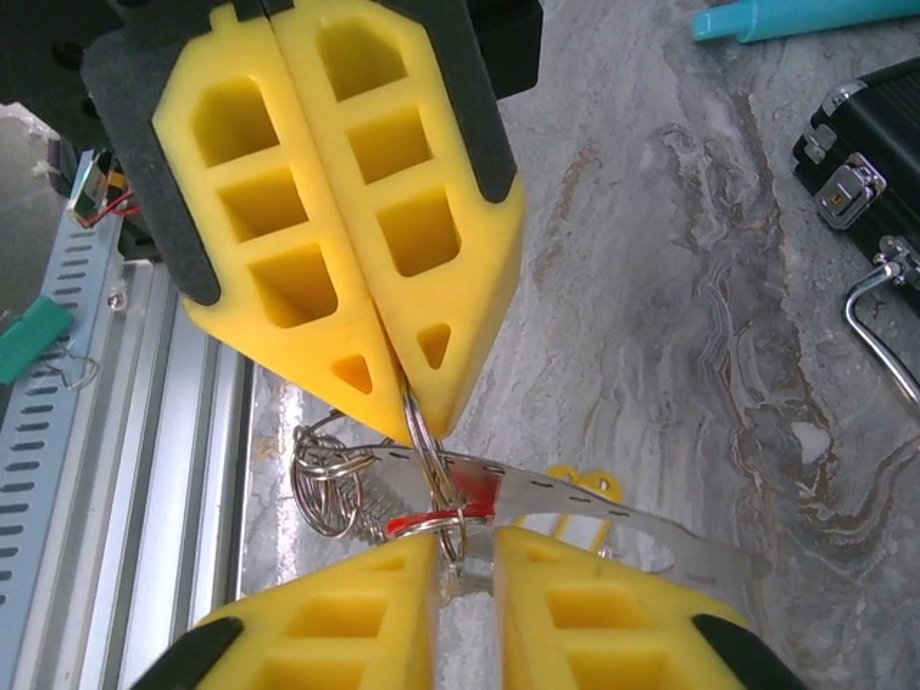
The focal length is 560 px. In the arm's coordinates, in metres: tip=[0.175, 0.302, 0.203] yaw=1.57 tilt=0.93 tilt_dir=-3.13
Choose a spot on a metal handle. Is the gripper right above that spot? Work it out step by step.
Metal handle: at (889, 269)
Going straight down, the gripper lands at: (472, 610)
Offset right in the picture ≈ 0.224 m
Offset up in the picture ≈ 0.159 m
Picture right, in the arm's axes = (cos(yaw), sin(yaw)) = (cos(1.57), sin(1.57)) = (0.001, 1.000)
Picture up, in the arm's axes = (-sin(yaw), cos(yaw)) = (-1.000, 0.001)
Move = offset right × picture right + offset up × picture up = 0.224 × (0.001, 1.000) + 0.159 × (-1.000, 0.001) = (-0.159, 0.224) m
Target = tip + move = (0.175, 0.302) + (-0.159, 0.224) = (0.016, 0.526) m
Distance to move = √((-0.159)² + 0.224²) = 0.275 m
Lined up (within 0.02 m)? 0.275 ≥ 0.02, so no
